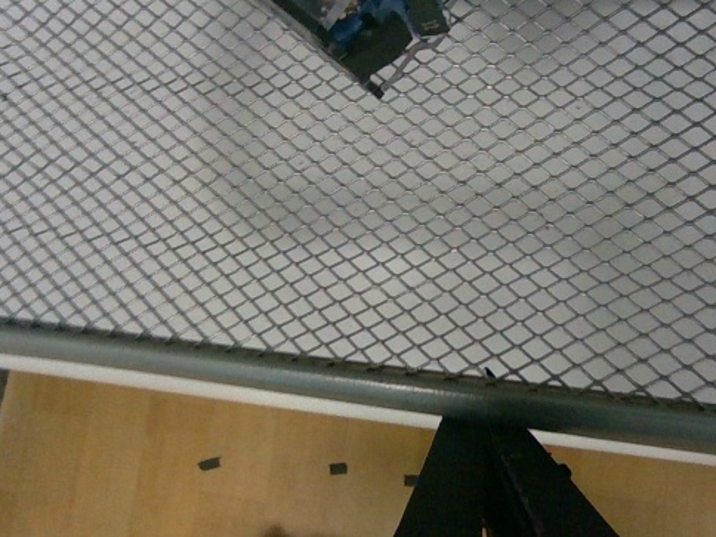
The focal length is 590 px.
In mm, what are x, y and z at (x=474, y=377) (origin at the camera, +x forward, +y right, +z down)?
(93, 19, 17)

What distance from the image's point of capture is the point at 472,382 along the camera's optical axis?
9.0cm

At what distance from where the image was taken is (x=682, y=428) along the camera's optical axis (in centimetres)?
8.0

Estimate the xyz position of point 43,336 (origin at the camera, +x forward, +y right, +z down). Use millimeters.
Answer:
(105, -54, 12)

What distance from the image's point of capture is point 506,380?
0.287 ft

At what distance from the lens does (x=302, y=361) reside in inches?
3.75

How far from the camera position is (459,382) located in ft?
0.295

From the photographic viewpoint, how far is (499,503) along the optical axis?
7.9 cm

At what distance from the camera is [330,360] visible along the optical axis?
3.79 inches

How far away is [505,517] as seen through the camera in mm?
76

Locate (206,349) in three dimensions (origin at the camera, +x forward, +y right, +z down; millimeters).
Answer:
(98, -25, 13)

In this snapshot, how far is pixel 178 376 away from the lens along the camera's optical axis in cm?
9.7
